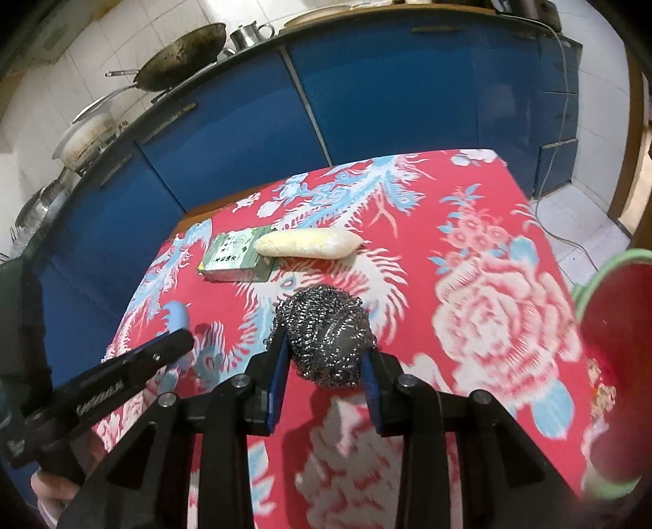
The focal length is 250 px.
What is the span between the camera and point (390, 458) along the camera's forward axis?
0.112 metres

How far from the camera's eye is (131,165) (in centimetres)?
42.4

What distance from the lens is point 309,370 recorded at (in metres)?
0.101

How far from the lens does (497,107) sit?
499mm

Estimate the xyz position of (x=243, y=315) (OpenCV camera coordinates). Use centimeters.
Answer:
(-7.6, 4.3, 22.5)

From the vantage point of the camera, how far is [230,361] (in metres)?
0.197

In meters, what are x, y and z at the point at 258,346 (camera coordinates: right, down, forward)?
(-0.054, 0.064, 0.197)

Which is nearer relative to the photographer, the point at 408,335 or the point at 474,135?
the point at 408,335

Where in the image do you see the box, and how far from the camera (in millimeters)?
[234,256], 244 millimeters

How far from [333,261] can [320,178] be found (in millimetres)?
163

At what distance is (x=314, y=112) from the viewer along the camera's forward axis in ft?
1.550

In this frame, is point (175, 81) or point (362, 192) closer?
point (362, 192)

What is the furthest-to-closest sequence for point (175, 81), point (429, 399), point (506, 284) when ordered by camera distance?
1. point (175, 81)
2. point (506, 284)
3. point (429, 399)

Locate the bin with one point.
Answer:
[611,322]

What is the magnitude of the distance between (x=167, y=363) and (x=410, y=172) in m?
0.313

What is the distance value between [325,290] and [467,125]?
72.5 centimetres

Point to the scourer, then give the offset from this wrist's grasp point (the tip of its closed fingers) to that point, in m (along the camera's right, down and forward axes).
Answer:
(324, 334), offset (-0.001, -0.010, -0.029)

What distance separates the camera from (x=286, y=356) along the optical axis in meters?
0.101

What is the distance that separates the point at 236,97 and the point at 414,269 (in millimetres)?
491

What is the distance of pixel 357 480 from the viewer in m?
0.109
